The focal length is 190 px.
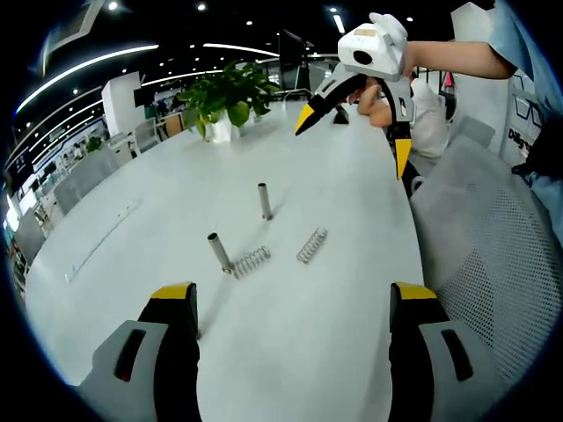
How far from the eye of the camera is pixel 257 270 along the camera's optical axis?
20.7cm

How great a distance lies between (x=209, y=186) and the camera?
1.239 ft

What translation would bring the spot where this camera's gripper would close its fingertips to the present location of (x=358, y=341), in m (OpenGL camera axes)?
(0.061, -0.067, -0.014)

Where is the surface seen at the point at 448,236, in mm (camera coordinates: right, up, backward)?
(213, -42, -179)

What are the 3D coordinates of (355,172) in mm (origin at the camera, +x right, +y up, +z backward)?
(144, 70, -379)

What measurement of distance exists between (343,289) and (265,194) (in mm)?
157

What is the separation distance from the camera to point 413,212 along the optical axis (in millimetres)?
270

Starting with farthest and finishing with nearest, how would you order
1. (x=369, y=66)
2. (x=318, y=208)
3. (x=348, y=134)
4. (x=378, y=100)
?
(x=378, y=100) → (x=348, y=134) → (x=318, y=208) → (x=369, y=66)

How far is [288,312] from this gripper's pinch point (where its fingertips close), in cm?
6.8

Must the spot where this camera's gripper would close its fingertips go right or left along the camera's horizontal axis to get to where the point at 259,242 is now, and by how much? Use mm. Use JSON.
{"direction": "left", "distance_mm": 43}

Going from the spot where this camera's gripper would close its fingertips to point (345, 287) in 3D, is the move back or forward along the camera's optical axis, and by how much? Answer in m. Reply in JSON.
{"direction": "forward", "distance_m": 0.064}

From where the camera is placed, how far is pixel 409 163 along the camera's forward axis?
786 millimetres

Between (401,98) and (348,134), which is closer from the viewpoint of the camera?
(401,98)

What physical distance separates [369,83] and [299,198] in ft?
0.736

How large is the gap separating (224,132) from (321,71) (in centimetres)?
551.8

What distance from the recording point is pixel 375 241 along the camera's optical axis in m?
0.227

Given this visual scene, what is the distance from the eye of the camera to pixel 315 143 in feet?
1.779

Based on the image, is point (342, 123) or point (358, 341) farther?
point (342, 123)

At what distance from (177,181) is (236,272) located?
34.2 cm

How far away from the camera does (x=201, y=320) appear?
0.505 ft

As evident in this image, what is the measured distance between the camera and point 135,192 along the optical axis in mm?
404

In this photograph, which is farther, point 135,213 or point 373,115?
point 373,115

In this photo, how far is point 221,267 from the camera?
212 millimetres

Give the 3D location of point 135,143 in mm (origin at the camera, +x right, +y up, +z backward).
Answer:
(-2323, 937, -2002)

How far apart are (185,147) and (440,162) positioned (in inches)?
33.52

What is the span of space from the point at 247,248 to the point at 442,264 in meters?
0.263

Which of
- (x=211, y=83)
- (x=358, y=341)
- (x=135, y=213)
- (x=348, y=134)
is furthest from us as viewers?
(x=348, y=134)
